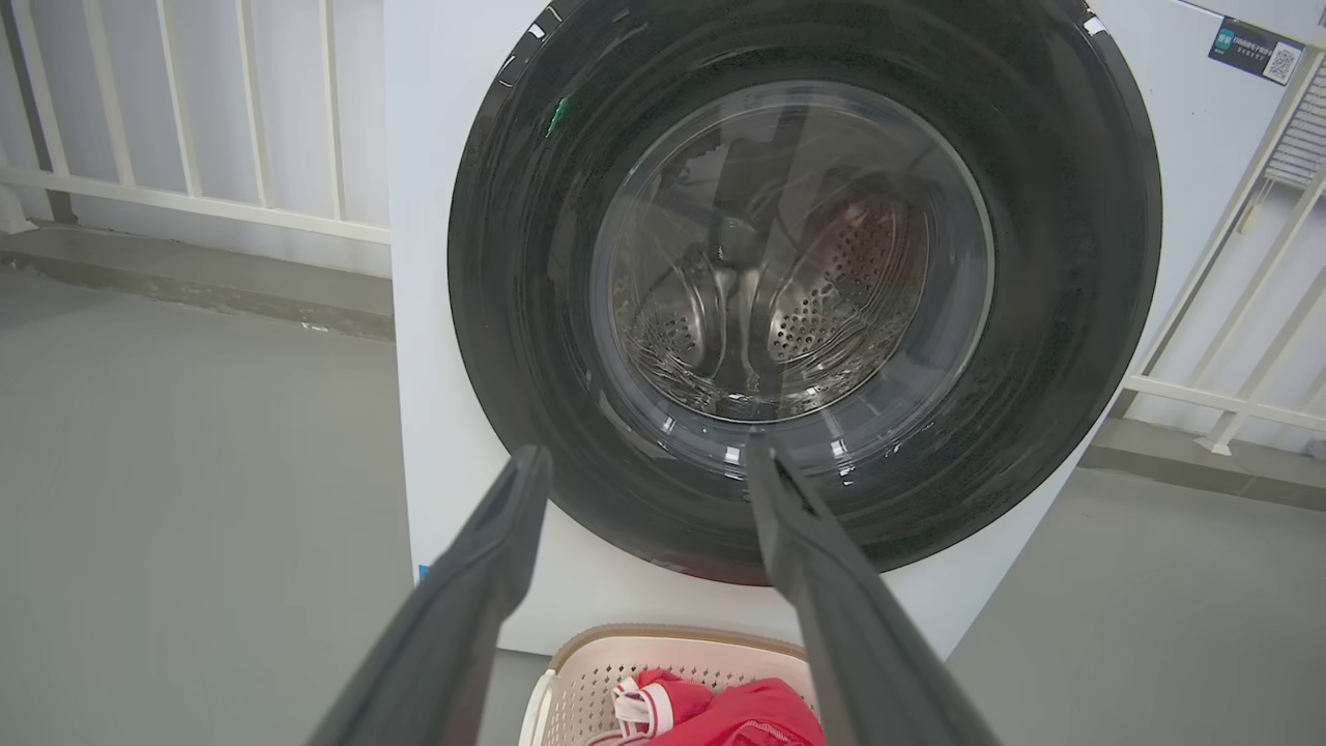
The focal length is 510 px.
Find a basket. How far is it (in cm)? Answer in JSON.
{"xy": [720, 659], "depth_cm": 46.2}
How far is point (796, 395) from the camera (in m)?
0.422
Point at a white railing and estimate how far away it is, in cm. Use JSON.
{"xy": [324, 224], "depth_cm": 101.7}
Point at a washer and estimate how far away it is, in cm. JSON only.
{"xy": [775, 216], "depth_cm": 35.8}
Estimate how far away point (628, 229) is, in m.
0.356
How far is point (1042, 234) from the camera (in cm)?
30.4
